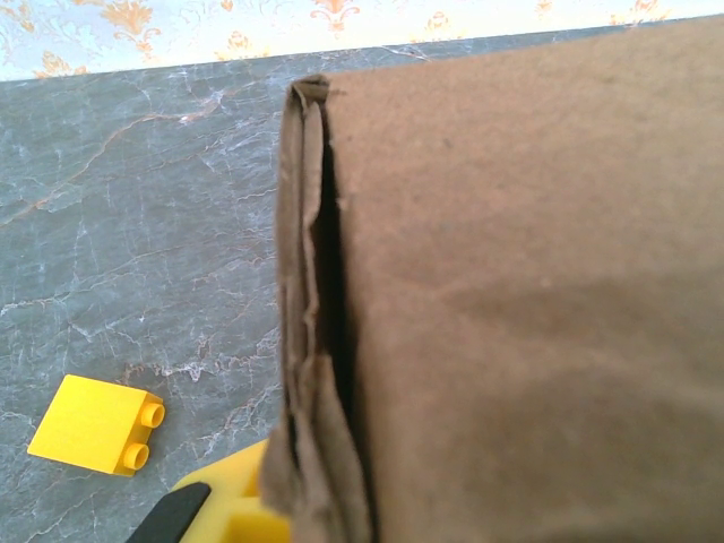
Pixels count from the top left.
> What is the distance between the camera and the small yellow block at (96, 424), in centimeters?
Roughly 17.3 centimeters.
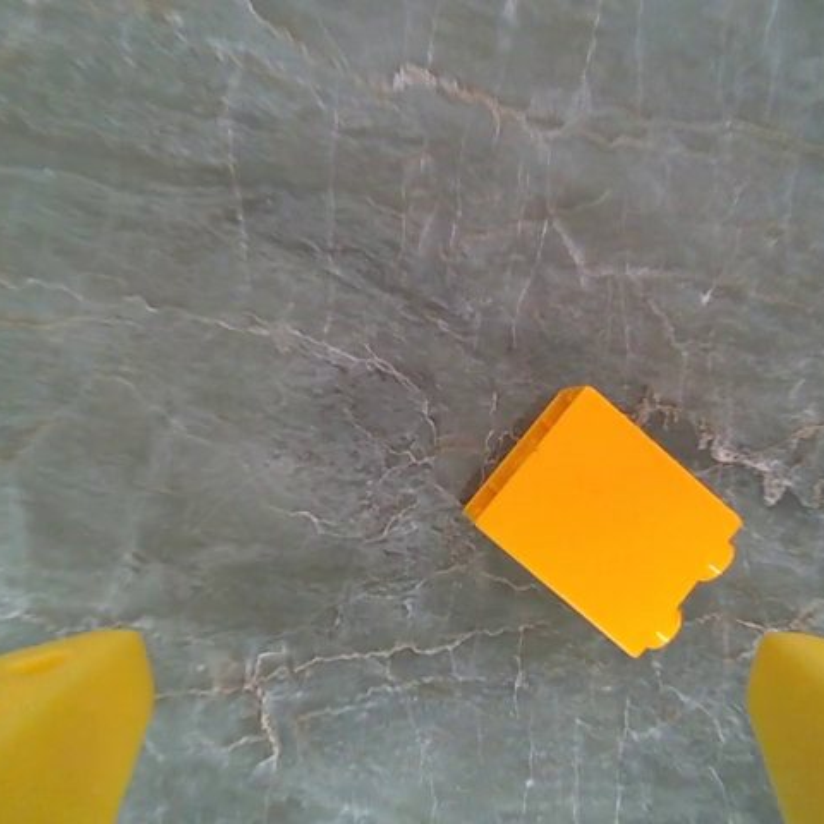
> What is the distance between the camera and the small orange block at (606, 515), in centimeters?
Roughly 11.7 centimeters.
